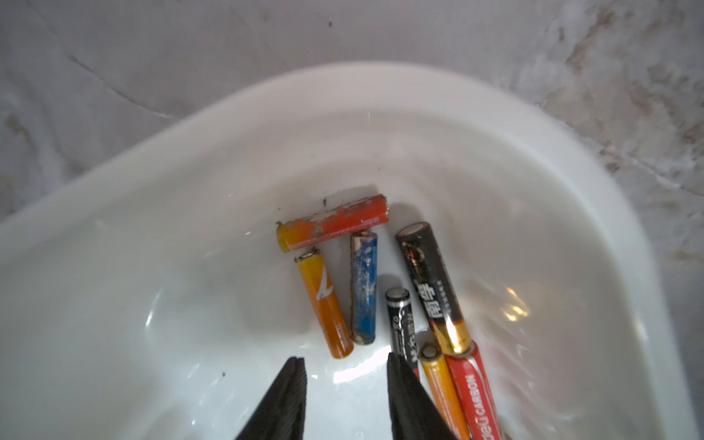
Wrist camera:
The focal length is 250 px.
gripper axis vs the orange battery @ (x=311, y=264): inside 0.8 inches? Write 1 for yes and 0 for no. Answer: 0
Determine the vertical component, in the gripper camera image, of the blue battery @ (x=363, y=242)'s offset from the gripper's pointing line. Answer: Target offset 1.6 inches up.
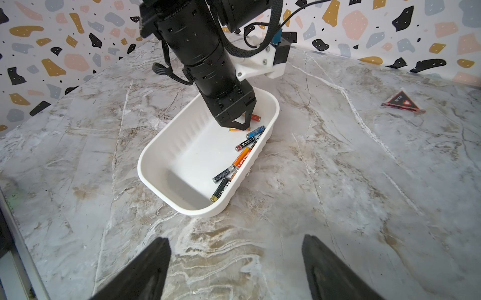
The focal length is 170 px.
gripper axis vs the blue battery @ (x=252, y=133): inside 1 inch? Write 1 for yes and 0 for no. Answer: 0
